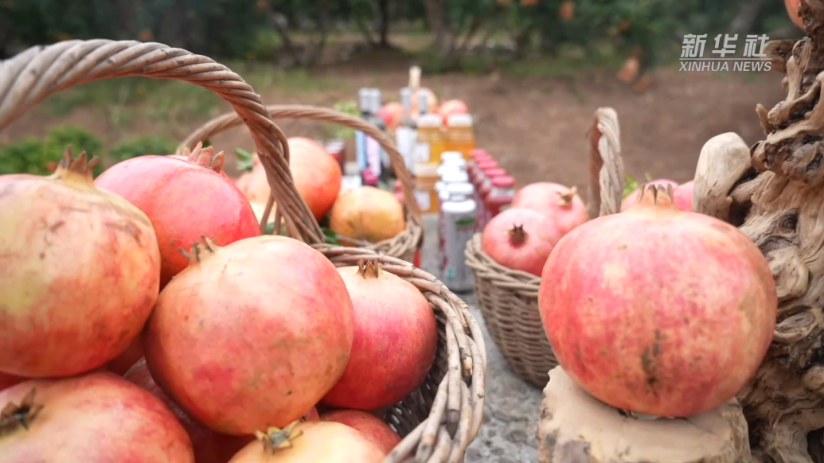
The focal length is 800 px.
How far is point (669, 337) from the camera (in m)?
0.603
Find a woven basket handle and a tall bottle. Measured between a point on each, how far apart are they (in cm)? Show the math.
Woven basket handle: pixel (318, 116), depth ≈ 105.4 cm
Tall bottle: pixel (383, 155), depth ≈ 184.8 cm
Offset across the image ≈ 6.3 cm
Depth offset = 184.8 - 105.4 = 79.4 cm
Distance = √(offset across the image² + depth offset²) = √(6.3² + 79.4²) = 79.6 cm
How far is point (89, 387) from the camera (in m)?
0.608
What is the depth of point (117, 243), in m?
0.607
